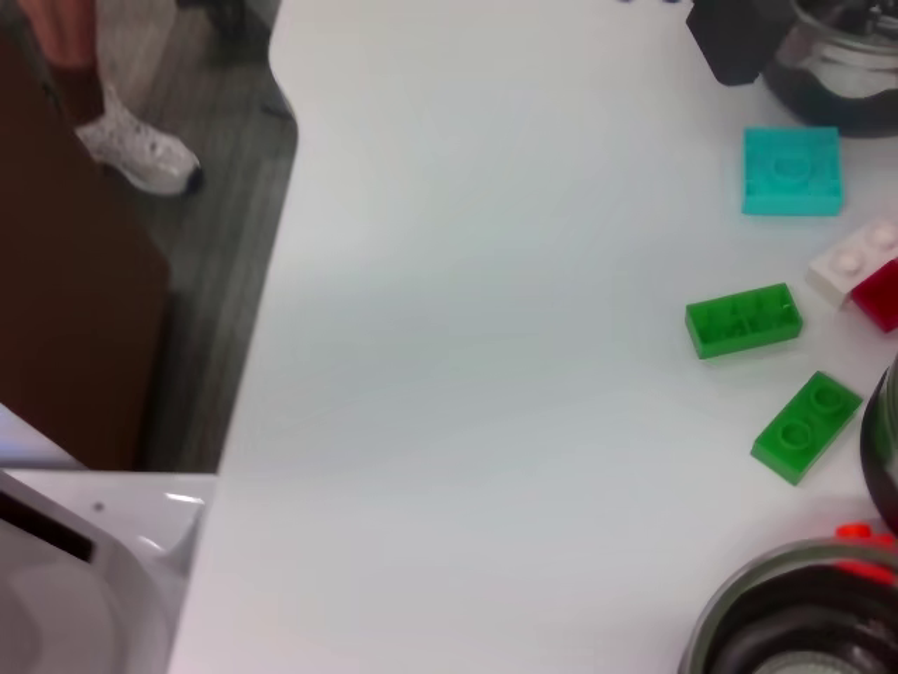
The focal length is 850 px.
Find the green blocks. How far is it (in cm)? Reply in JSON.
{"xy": [744, 322], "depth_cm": 27.0}
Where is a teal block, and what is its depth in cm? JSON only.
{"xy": [794, 169], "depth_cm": 29.3}
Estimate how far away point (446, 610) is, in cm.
25.0
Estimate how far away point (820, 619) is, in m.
0.218
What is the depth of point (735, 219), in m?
0.299
